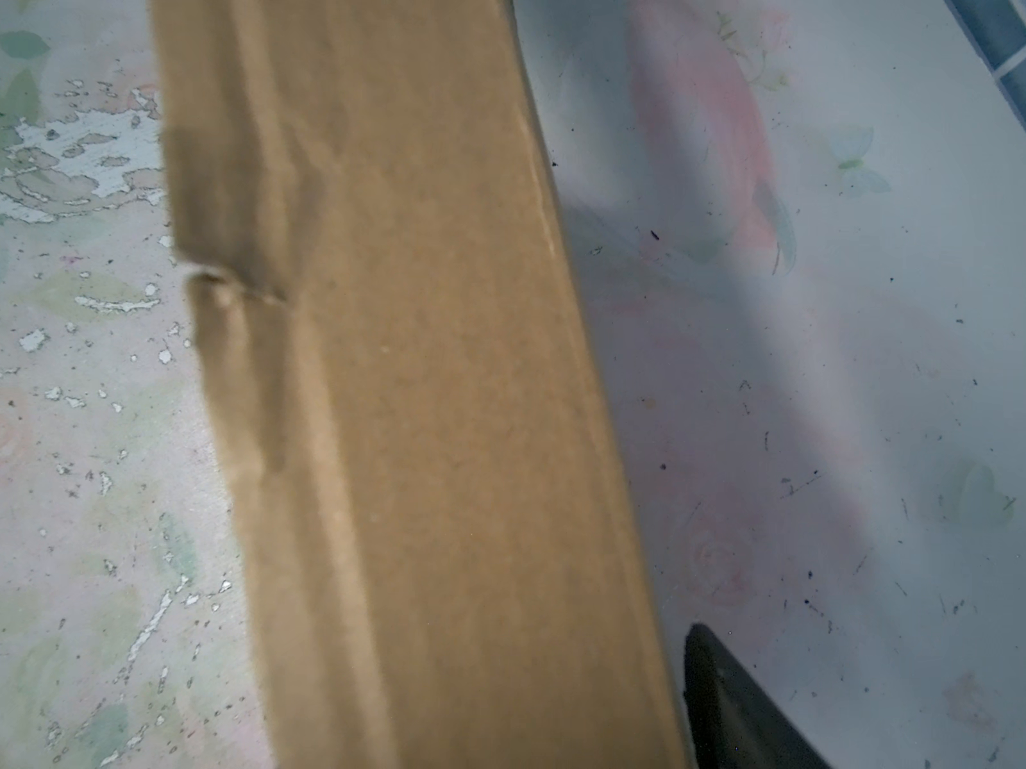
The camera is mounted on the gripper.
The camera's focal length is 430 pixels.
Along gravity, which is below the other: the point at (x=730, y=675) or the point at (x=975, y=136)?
point at (x=975, y=136)
